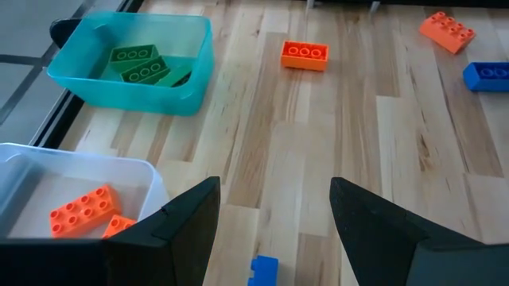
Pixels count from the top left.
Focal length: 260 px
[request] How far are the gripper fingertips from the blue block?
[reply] Approx. 14.9 cm
